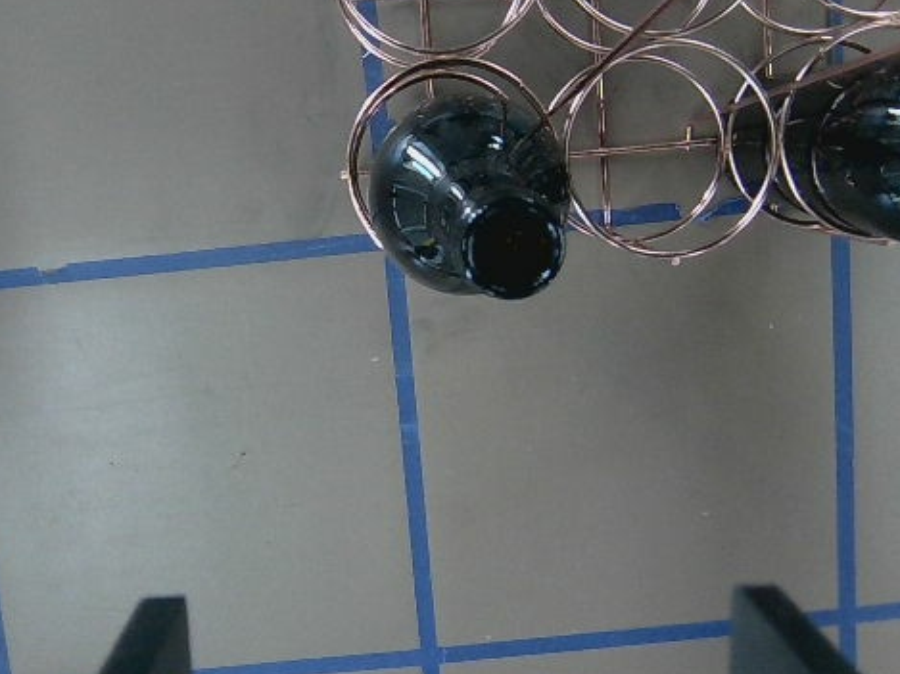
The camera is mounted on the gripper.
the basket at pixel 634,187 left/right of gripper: Right.
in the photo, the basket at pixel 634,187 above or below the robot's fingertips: Above.
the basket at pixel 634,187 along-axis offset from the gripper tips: 314 mm.
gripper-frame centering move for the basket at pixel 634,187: Right 116 mm and up 79 mm.
